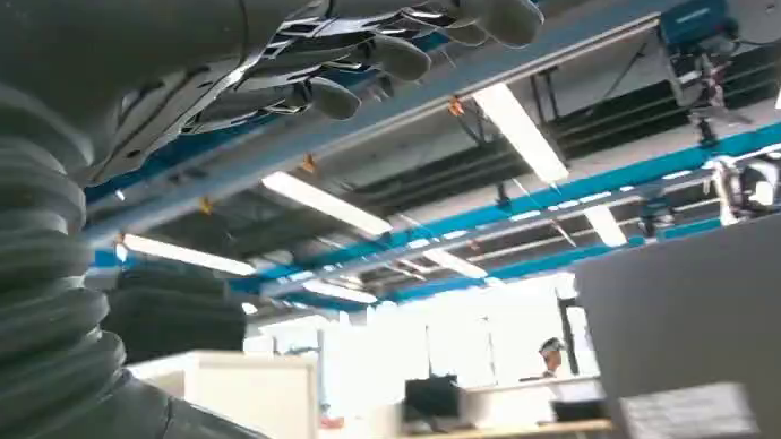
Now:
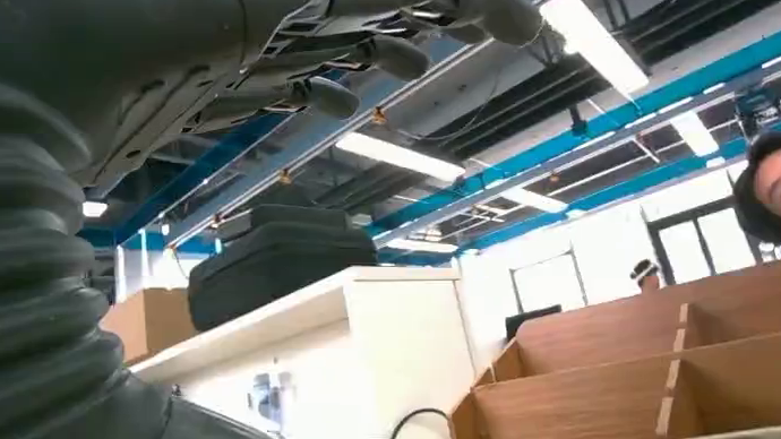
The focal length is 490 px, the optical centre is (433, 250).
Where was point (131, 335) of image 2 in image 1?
out of view
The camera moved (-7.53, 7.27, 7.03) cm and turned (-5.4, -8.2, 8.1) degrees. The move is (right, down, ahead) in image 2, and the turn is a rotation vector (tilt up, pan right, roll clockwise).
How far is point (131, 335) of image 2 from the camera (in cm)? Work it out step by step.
Same point in image 1: out of view, so can't triangulate
Estimated depth ≈ 96.9 cm
